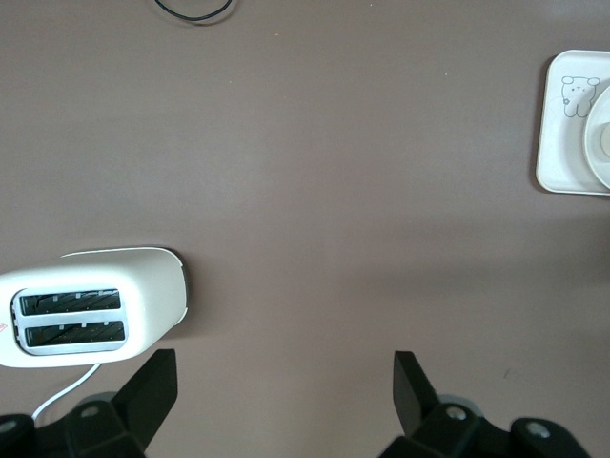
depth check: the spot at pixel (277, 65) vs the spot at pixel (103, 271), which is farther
Between the spot at pixel (103, 271) and the spot at pixel (277, 65), the one that lies farther from the camera is the spot at pixel (277, 65).
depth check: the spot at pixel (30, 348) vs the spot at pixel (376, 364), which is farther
Between the spot at pixel (376, 364) and the spot at pixel (30, 348), the one that lies farther from the camera is the spot at pixel (376, 364).
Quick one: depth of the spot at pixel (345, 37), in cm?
The estimated depth of the spot at pixel (345, 37) from the camera is 59 centimeters.
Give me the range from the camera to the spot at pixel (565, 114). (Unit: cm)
Judging by eye, the spot at pixel (565, 114) is 59 centimeters from the camera.
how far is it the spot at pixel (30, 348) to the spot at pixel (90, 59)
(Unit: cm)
As the crow flies, the spot at pixel (30, 348) to the spot at pixel (90, 59) is 44 centimeters.
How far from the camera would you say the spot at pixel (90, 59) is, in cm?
In this image, the depth of the spot at pixel (90, 59) is roughly 59 centimeters.
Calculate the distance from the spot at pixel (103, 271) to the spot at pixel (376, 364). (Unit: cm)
Straight-line distance, the spot at pixel (103, 271) to the spot at pixel (376, 364): 45 centimeters.
